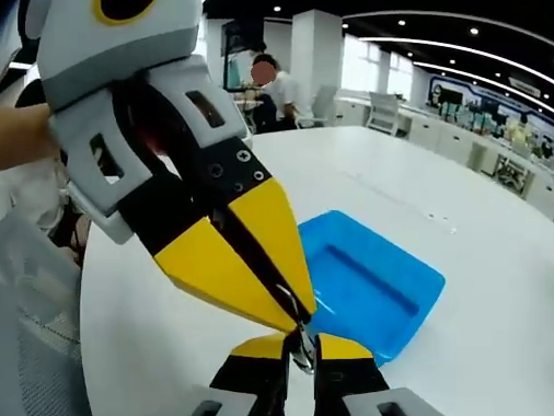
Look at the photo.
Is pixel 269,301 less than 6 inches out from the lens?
Yes.
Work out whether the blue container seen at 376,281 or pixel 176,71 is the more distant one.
The blue container seen at 376,281.
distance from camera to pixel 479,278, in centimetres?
23.5 centimetres.
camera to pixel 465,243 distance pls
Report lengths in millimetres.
305 millimetres.
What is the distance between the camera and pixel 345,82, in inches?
171.3 inches.
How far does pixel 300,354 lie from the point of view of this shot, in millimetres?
84 millimetres.
